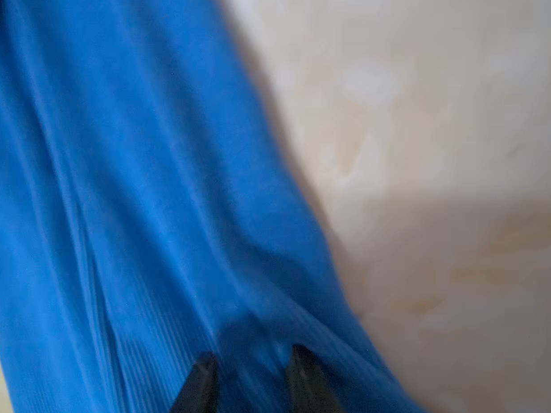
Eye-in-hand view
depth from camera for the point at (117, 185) 109 millimeters
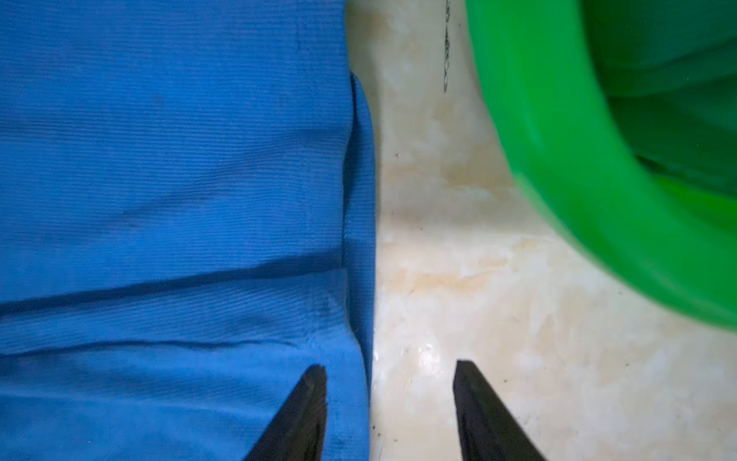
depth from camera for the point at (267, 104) 123 millimeters
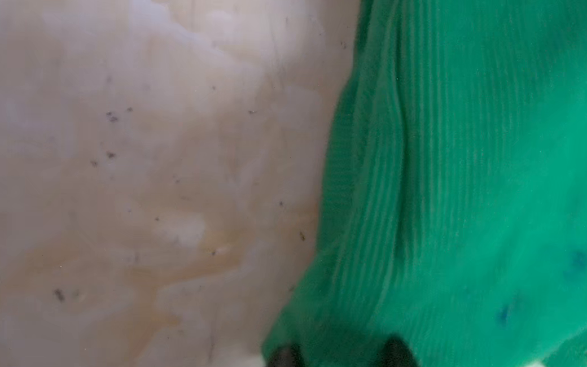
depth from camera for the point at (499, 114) 83 millimeters
